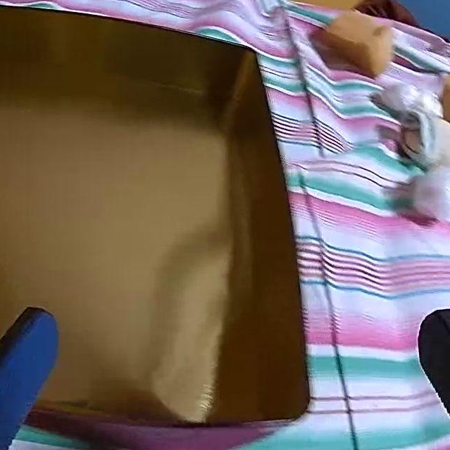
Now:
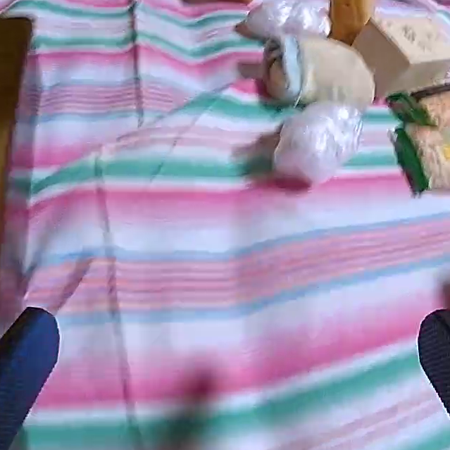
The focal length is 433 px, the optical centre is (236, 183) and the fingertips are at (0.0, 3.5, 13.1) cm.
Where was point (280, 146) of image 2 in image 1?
[419, 192]
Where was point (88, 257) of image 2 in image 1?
[304, 241]
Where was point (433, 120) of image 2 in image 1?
out of view
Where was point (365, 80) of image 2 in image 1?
out of view
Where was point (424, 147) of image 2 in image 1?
out of view
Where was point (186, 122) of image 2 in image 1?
[354, 161]
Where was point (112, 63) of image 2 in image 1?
[289, 102]
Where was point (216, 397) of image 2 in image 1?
[381, 351]
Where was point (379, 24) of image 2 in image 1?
out of view
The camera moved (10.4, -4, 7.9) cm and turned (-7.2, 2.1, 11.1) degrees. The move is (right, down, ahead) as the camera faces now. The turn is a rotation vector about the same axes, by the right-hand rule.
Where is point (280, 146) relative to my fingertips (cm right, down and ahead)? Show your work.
Same point in image 1: (419, 192)
Lens distortion: too large to triangulate
Estimated depth ≈ 24.2 cm
Right of the camera = (x − centre x) × depth ÷ focal length = (280 − 236) × 24.2 ÷ 433 = 2.5 cm
Down from the camera = (y − centre y) × depth ÷ focal length = (146 − 183) × 24.2 ÷ 433 = -2.1 cm
From the fingertips = (right, down, depth) − fingertips = (2.5, -2.1, 24.2) − (0.0, 3.5, 13.1) = (2.5, -5.6, 11.1) cm
Between the fingers? no
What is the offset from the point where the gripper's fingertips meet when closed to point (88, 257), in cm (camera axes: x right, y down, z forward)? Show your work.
Same point in image 1: (304, 241)
Lens distortion: small
Without the rotation = (304, 241) rotated by (7.2, -2.1, -11.1) degrees = (292, 174)
Shift in x = 292 − 88 = 204 px
Pixels from centre = 292 − 236 = 56 px
Depth = (focal length × move right − pixels from centre × move ahead) ÷ shift = (433 × 10.4 − 56 × 7.9) ÷ 204 = (4503.2 − 442.4) ÷ 204 = 4060.8 ÷ 204 = 19.9 cm
Right of the camera ≈ -7.2 cm
Down from the camera ≈ 3.6 cm
From the fingertips = (right, down, depth) − fingertips = (-7.2, 3.6, 19.9) − (0.0, 3.5, 13.1) = (-7.2, 0.1, 6.8) cm
Between the fingers? no
